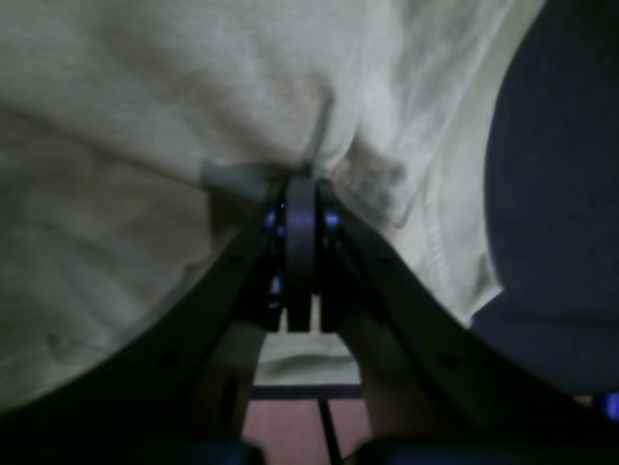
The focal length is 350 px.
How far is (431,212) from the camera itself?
0.510 ft

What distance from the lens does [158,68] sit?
0.116 metres

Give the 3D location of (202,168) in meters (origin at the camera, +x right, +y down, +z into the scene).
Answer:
(-0.040, -0.024, 0.132)

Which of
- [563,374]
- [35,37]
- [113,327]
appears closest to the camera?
[35,37]

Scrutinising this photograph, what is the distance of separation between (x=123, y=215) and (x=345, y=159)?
8.8 cm

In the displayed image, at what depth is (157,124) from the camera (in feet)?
0.403

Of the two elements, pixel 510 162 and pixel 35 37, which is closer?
pixel 35 37

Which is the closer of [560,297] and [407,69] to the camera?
[407,69]

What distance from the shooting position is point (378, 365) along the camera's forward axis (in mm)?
74

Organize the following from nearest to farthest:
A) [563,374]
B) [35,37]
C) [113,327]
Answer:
1. [35,37]
2. [113,327]
3. [563,374]

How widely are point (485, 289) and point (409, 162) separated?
0.083 m

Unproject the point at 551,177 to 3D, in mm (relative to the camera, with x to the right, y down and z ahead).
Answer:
(109, -25, 160)

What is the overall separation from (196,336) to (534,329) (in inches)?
7.79

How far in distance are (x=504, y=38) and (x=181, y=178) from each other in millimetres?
133

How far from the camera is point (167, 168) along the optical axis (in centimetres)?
13.0

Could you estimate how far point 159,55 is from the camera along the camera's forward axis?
0.114 m

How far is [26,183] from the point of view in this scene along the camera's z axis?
126mm

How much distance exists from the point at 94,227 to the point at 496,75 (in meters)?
0.167

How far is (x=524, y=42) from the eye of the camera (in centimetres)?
13.5

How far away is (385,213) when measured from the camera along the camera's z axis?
150 mm

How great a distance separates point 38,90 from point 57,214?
4.4 cm

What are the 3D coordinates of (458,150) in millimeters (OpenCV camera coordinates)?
(62, -34, 147)

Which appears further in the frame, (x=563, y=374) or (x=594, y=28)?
(x=563, y=374)
